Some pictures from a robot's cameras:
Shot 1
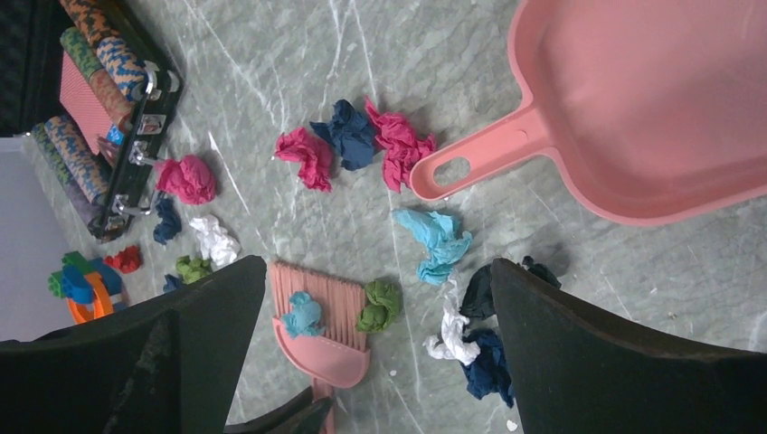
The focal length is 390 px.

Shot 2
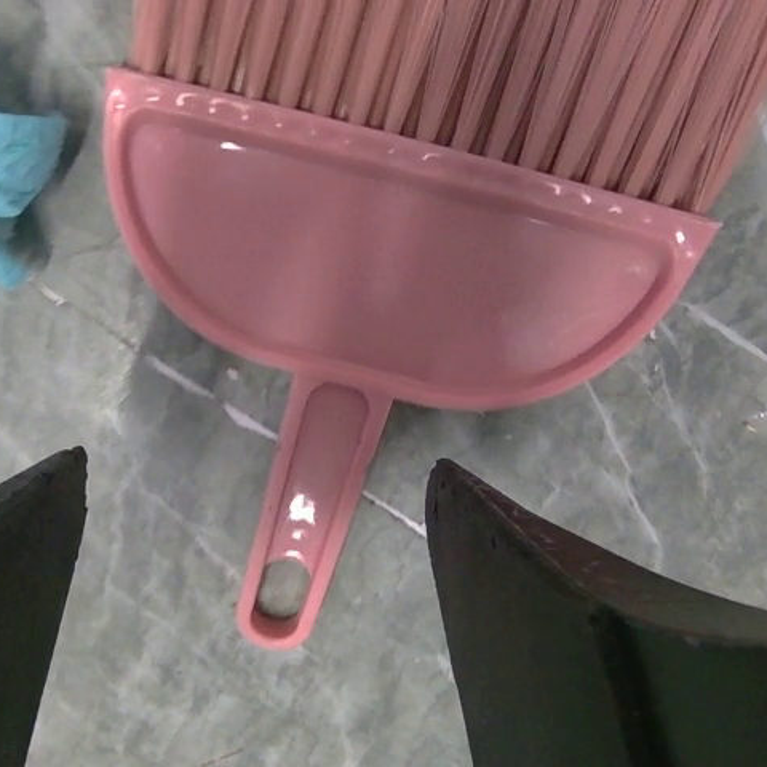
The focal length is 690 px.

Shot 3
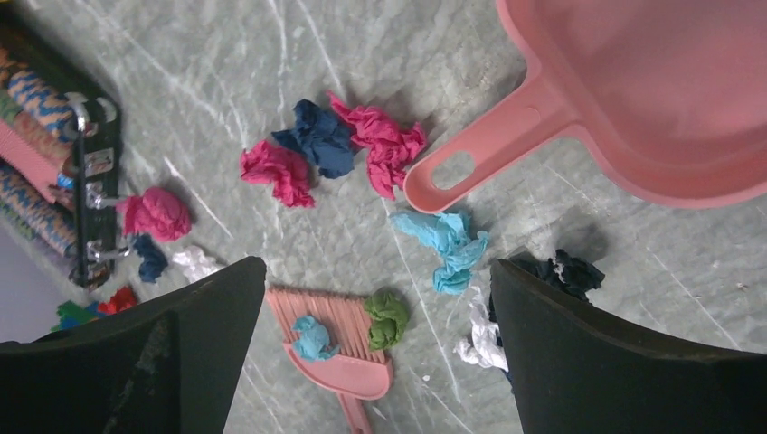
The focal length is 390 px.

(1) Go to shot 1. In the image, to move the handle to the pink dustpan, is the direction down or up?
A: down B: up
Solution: B: up
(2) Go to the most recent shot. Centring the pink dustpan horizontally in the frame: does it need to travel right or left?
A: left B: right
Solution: A: left
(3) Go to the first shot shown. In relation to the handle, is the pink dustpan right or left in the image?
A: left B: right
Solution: B: right
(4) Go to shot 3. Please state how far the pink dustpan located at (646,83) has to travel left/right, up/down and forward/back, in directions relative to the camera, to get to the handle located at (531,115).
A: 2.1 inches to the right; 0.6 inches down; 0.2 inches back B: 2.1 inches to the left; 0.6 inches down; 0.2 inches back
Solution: B: 2.1 inches to the left; 0.6 inches down; 0.2 inches back
